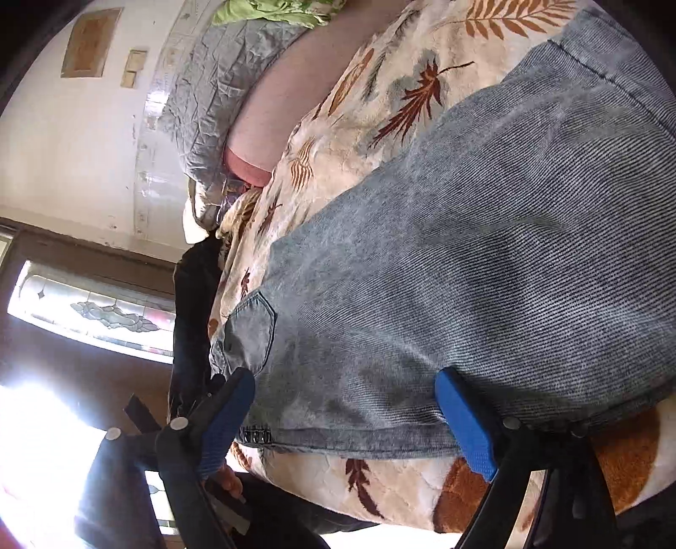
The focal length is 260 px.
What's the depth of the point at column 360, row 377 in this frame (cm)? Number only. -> 15.1
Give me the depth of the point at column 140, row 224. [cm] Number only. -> 109.4
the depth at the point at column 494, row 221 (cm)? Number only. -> 9.5
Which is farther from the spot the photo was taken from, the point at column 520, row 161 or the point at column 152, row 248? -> point at column 152, row 248
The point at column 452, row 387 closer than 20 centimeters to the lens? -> yep
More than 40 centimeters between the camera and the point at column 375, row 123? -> nope
